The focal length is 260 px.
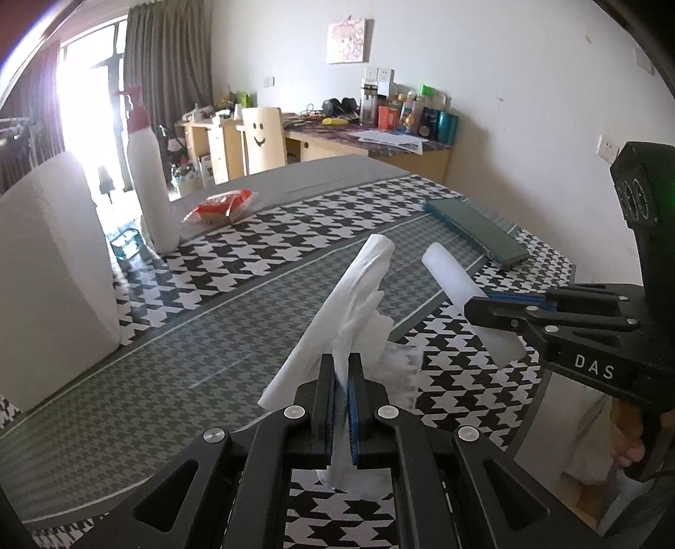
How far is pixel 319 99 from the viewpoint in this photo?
49.93 inches

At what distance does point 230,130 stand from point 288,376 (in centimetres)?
168.8

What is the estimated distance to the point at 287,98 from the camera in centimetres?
145.3

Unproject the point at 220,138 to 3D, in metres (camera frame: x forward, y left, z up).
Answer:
(1.316, 0.757, 0.992)

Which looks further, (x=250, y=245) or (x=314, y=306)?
(x=250, y=245)

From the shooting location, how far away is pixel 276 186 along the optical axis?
37.3 cm

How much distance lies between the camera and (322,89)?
1.212 m

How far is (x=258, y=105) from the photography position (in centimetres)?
172.2

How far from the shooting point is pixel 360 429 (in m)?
0.071

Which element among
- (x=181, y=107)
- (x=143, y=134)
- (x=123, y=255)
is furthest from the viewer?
(x=181, y=107)

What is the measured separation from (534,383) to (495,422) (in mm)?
57

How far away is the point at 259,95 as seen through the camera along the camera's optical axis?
1659 mm

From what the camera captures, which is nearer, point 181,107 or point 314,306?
point 314,306

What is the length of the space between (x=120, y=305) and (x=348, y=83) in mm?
1485

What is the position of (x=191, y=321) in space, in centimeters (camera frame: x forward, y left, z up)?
(17.9, 11.5, -2.1)

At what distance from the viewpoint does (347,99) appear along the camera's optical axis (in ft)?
3.305

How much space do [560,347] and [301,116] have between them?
141.0cm

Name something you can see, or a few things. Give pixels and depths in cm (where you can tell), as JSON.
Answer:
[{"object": "red snack packet", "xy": [219, 204], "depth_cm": 28.0}, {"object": "houndstooth table mat", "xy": [295, 219], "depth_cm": 29.5}, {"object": "large white box", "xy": [47, 270]}, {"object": "crumpled white tissue", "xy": [349, 295], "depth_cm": 13.7}, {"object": "foam strip", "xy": [451, 278], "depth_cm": 15.9}, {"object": "white pump bottle", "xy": [149, 181], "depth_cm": 18.4}]
